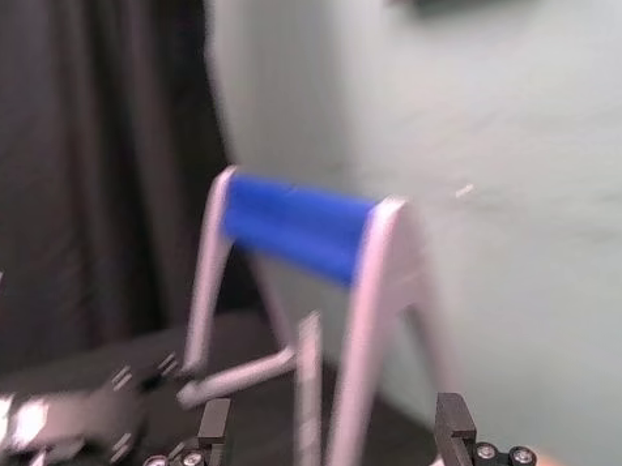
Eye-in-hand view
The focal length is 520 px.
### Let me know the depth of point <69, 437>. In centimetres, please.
38.9 centimetres

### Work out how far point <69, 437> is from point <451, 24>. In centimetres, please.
70.2 centimetres

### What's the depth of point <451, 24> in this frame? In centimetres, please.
74.7 centimetres

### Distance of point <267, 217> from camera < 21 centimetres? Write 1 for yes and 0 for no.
0

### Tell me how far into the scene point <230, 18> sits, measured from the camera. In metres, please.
1.294 metres

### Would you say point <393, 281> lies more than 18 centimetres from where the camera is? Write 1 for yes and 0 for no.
1

